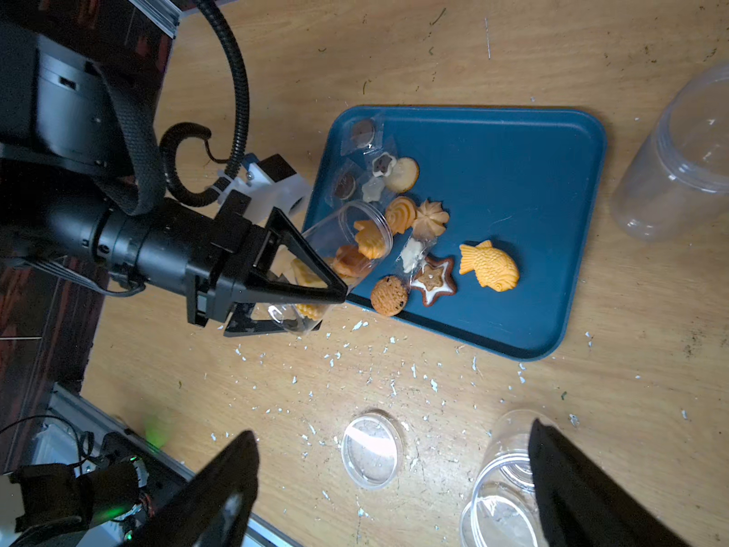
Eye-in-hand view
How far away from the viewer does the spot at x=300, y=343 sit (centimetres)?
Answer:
38.7 cm
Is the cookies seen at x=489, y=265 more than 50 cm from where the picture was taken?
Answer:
no
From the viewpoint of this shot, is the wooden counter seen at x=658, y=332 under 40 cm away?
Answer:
yes
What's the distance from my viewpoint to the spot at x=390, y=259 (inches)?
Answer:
13.4 in
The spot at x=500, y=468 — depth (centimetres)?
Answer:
26.1 cm
